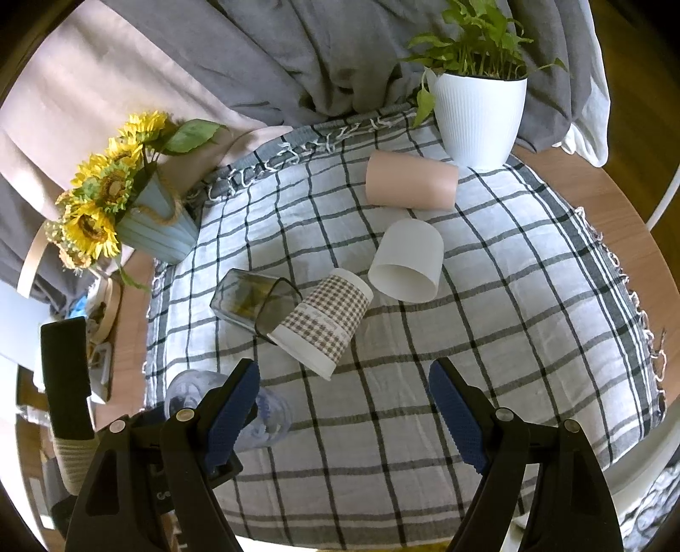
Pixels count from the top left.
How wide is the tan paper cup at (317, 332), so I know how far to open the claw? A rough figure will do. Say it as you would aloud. Fifty-four millimetres.
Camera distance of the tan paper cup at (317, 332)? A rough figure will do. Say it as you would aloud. Two hundred thirteen millimetres.
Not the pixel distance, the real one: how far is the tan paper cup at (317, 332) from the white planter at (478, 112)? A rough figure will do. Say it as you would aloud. Three hundred five millimetres.
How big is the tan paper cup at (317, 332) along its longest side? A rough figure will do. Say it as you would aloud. Ninety-two millimetres.
